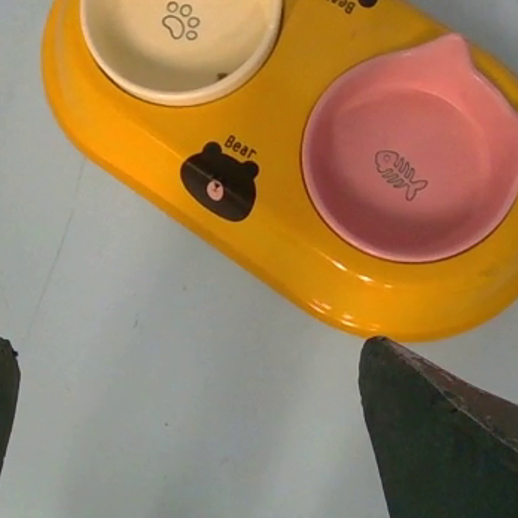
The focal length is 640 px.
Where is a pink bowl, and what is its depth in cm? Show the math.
Pixel: (416, 152)
Opposite edges: (341, 76), (490, 232)
Span in the image = sqrt((490 - 341)**2 + (232 - 76)**2) = 216 px
True span ~ 12.7 cm
Distance = focal length * true span / span in the image = 640 * 12.7 / 216 = 37.6 cm
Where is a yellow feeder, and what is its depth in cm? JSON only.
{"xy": [416, 298], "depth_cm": 37.9}
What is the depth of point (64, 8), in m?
0.433
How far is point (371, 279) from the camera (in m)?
0.376
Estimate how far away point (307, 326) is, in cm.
41.5
